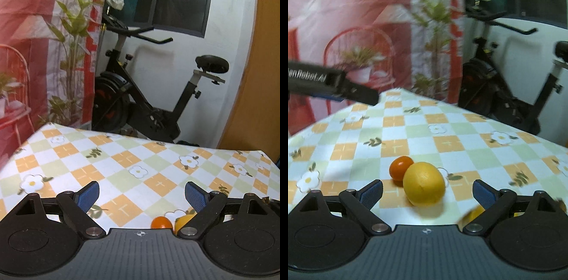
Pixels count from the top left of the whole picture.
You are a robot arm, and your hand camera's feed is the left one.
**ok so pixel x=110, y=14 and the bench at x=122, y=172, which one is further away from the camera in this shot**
The more distant is pixel x=110, y=14.

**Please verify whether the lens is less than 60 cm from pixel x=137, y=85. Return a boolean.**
false

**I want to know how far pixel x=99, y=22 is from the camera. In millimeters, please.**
Looks like 819 mm.

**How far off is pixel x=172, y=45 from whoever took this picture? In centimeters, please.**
I'd say 108.3 cm.

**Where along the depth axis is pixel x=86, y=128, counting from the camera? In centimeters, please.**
It's 117.3 cm away.

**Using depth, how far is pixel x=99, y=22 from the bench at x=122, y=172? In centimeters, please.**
My estimate is 98.2 cm.

